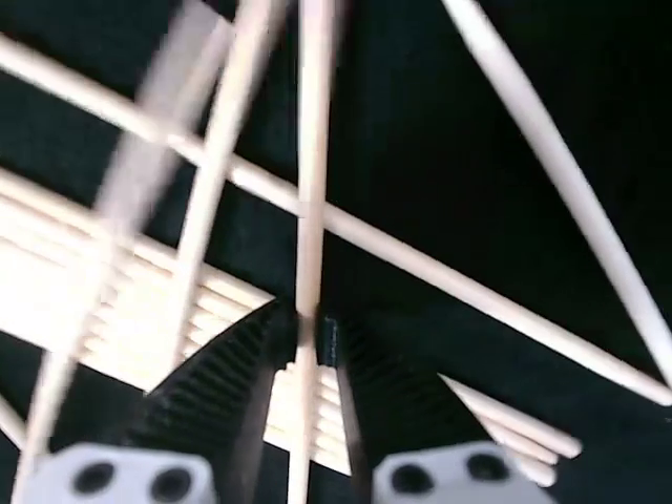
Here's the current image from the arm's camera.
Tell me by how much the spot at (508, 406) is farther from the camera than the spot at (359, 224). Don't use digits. Two centimetres.
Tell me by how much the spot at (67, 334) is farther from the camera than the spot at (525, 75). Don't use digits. Four centimetres.
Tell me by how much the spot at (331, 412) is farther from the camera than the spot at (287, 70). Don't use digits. Four centimetres.
